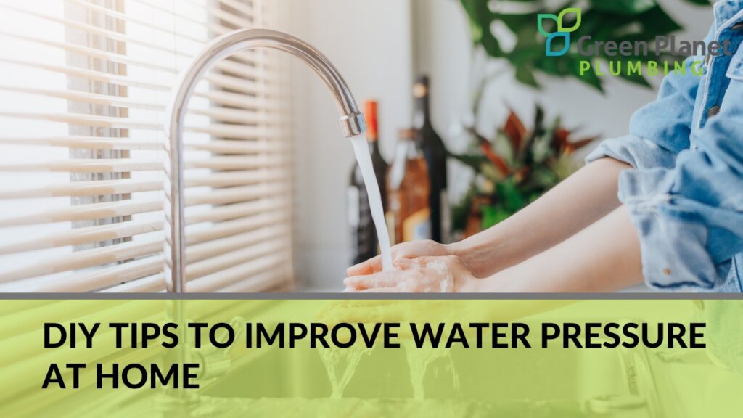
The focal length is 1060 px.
Find the true width of the faucet spout. [millimetres]

Probably around 179 mm.

how long the running water stream in real life
[millimetres]

147 mm or so.

Quick question, how long is the denim cuff @ (668, 234)? [millimetres]

Somewhere around 136 mm.

distance from the faucet spout @ (178, 118) to the green plant @ (515, 168)? [millimetres]

My estimate is 917 mm.

